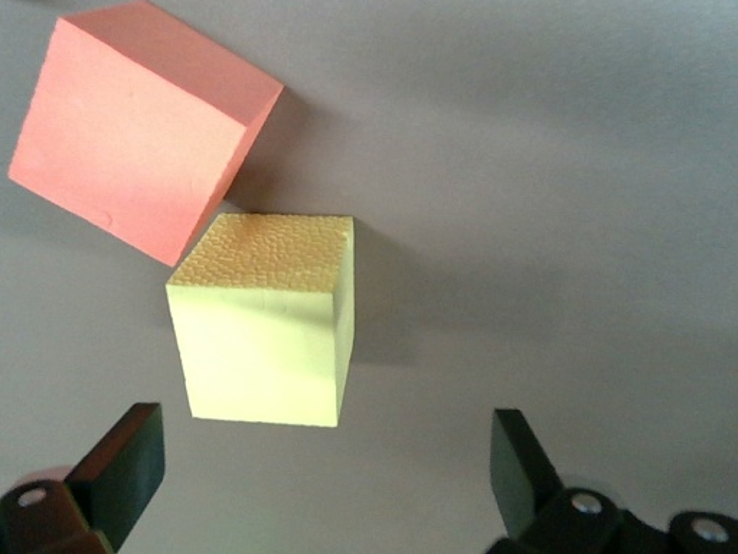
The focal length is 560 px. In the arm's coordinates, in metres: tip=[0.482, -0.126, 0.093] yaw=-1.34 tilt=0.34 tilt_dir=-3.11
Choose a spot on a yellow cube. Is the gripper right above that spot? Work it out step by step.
Yellow cube: pixel (265, 339)
Where the gripper would land: (347, 323)
Error right in the picture ≈ -0.028 m
Error up in the picture ≈ 0.003 m
Picture right, in the arm's axes = (cos(yaw), sin(yaw)) = (cos(-1.34), sin(-1.34)) = (0.229, -0.973)
Picture up, in the arm's axes = (-sin(yaw), cos(yaw)) = (0.973, 0.229)
Move = error right × picture right + error up × picture up = -0.028 × (0.229, -0.973) + 0.003 × (0.973, 0.229) = (-0.003, 0.028) m
Target = tip + move = (0.482, -0.126) + (-0.003, 0.028) = (0.479, -0.098) m
Length of the move = √((-0.003)² + 0.028²) = 0.028 m
Lined up (within 0.02 m)? 0.028 ≥ 0.02, so no
